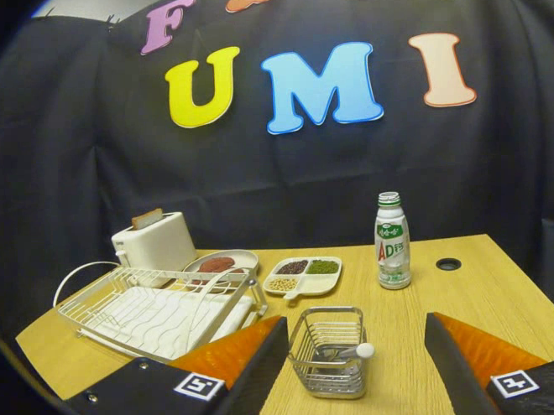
In this picture, how far from the camera is the small dish located at (224, 262)? -> 71.7 cm
Depth estimate for the drink bottle located at (391, 241), please. -> 43.0 cm
Tell me the distance between the white toaster located at (154, 241) and the wooden table located at (471, 295). -> 71.4 cm
What's the straight distance from the small dish located at (224, 262) over to the surface at (339, 326)? -> 47.5 cm
Give me the difference in range between the surface at (350, 59) and the wooden table located at (471, 295), the first being farther. -> 34.7 cm
please estimate depth for the white toaster located at (154, 241) -> 65.9 cm
Could you check which is nearer to the camera, the surface at (248, 97) or the surface at (526, 360)? -> The surface at (526, 360)
